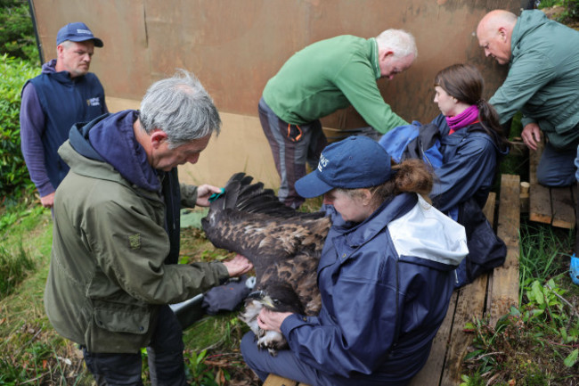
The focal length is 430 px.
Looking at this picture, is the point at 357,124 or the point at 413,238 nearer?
the point at 413,238

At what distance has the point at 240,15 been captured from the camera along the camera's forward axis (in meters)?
4.73

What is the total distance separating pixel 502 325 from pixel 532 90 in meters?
1.91

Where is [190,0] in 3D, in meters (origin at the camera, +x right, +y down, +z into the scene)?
(-1.14, -2.21, 4.93)

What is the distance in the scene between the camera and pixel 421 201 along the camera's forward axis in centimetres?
197

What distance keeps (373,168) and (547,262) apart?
2.43 metres

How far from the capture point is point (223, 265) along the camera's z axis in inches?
94.5

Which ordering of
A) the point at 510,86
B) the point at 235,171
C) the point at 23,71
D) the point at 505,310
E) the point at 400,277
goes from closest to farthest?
1. the point at 400,277
2. the point at 505,310
3. the point at 510,86
4. the point at 235,171
5. the point at 23,71

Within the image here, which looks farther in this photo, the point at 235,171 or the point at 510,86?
the point at 235,171

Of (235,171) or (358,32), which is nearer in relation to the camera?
(358,32)

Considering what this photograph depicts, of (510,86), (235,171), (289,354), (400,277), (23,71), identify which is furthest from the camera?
(23,71)

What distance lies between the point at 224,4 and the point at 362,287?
400 centimetres

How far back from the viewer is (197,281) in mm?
2227

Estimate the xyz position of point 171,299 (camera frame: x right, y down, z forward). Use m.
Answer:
(-0.59, 0.53, 2.14)

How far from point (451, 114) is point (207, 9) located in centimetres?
315

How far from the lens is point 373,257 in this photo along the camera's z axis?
1804 mm

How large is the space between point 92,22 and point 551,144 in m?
5.57

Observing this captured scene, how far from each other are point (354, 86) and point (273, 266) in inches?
71.2

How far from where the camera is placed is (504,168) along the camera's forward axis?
4785mm

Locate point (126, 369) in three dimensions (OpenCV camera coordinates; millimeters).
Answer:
(-928, 1002, 2439)

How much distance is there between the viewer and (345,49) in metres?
3.56

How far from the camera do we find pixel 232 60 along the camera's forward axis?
497 centimetres

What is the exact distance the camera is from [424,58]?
163 inches
